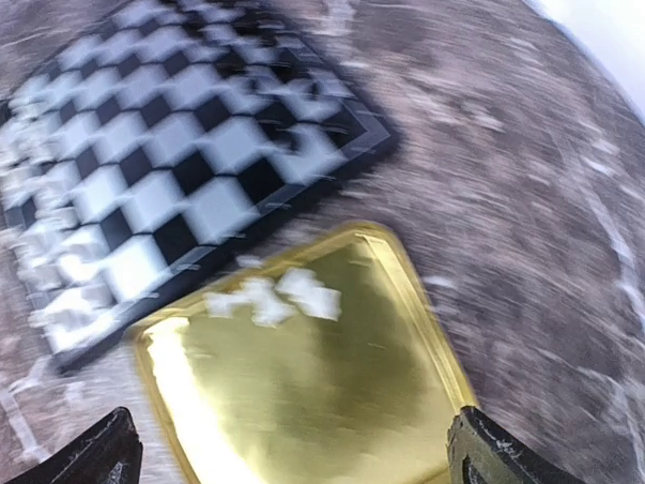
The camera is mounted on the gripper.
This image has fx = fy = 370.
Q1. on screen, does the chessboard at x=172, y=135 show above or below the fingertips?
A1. above

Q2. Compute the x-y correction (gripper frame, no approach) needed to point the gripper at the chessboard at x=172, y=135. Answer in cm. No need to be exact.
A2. left by 8 centimeters, up by 6 centimeters

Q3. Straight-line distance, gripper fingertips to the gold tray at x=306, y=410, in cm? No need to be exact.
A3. 12 centimeters

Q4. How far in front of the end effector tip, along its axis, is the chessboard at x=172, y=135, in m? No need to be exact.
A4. 0.18 meters

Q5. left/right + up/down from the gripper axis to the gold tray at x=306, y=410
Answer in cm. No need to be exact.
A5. right by 1 centimeter, down by 9 centimeters

